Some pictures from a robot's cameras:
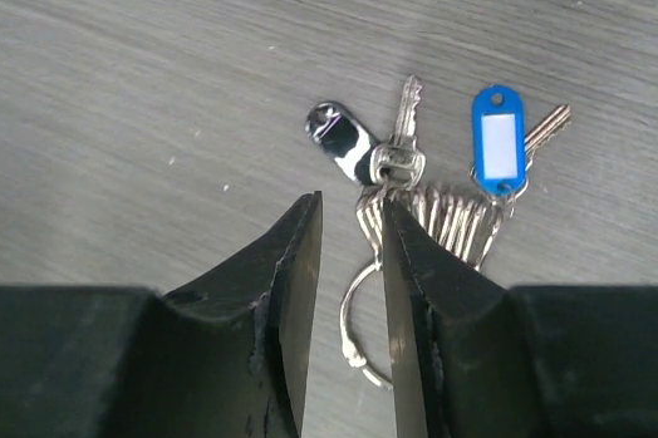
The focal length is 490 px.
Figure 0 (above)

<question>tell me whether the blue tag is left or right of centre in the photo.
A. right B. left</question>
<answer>A. right</answer>
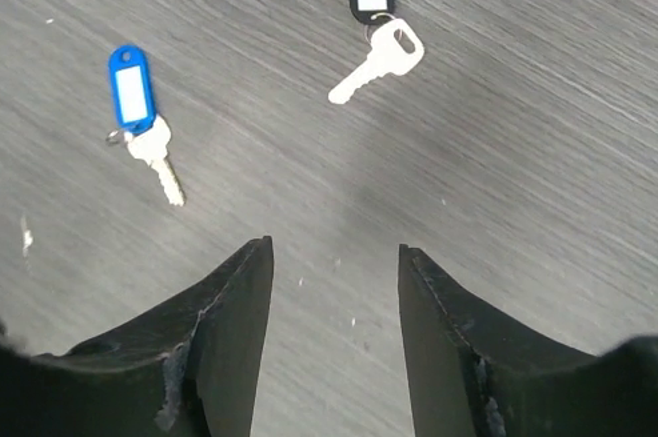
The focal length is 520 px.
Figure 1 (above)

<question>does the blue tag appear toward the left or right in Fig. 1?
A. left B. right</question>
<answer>A. left</answer>
